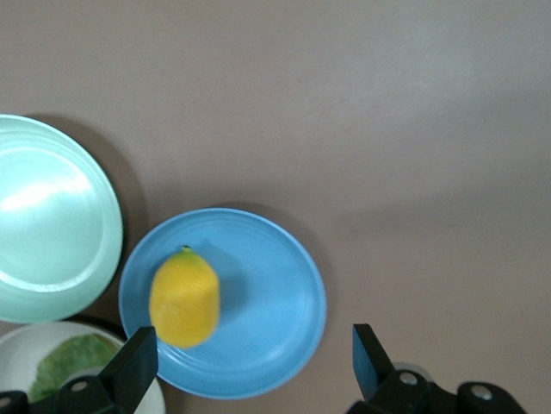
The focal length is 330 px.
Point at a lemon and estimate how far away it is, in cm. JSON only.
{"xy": [184, 297], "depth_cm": 28.3}
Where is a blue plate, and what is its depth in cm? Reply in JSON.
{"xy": [267, 336], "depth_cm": 34.1}
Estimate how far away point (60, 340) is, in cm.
34.1
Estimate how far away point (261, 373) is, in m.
0.34
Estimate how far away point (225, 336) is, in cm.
34.3
